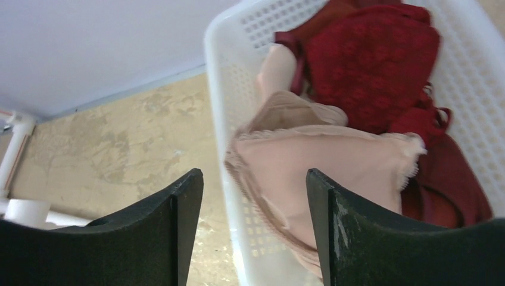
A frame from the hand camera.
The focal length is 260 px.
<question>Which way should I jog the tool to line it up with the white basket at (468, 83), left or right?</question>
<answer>right</answer>
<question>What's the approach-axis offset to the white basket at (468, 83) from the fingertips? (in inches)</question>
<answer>about 4.4 in</answer>
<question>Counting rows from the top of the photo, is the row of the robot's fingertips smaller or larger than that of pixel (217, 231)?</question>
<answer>smaller</answer>
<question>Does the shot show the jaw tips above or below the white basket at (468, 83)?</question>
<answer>below</answer>
